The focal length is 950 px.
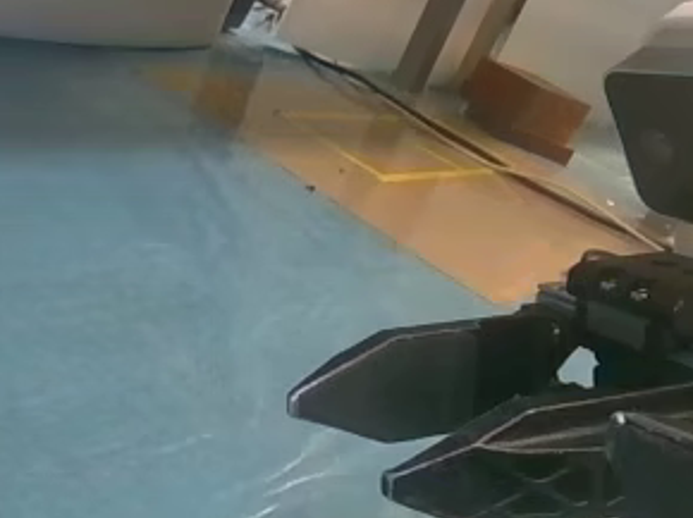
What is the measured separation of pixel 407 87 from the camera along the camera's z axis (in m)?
1.063

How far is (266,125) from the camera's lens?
77.6cm

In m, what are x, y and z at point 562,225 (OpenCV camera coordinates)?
(0.179, -0.026, 0.839)

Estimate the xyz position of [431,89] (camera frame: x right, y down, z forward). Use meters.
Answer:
(0.088, -0.183, 1.078)

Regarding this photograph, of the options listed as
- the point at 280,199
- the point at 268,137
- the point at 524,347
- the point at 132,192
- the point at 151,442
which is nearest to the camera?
the point at 524,347

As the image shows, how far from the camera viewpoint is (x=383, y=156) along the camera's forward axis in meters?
0.828

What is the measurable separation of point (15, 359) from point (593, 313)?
195 millimetres

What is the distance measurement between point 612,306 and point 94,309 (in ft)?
0.718

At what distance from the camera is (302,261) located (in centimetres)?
52.1

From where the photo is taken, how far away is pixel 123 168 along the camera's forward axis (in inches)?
21.47

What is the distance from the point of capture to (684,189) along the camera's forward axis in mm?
229

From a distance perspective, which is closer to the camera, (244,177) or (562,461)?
(562,461)

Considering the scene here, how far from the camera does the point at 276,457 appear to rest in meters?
0.332

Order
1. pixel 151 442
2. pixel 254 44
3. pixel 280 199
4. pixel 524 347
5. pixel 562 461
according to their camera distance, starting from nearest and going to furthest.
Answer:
pixel 562 461
pixel 524 347
pixel 151 442
pixel 280 199
pixel 254 44

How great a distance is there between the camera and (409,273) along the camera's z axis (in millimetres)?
575

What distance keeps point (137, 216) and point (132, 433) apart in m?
0.198

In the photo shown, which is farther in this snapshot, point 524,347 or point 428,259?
point 428,259

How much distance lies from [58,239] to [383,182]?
362 mm

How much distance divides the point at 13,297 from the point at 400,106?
2.364ft

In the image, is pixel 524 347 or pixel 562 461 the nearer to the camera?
pixel 562 461

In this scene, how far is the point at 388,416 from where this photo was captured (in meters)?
0.228

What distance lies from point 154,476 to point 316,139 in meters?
0.528

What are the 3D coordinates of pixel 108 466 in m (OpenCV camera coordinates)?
(-0.075, 0.066, 0.287)
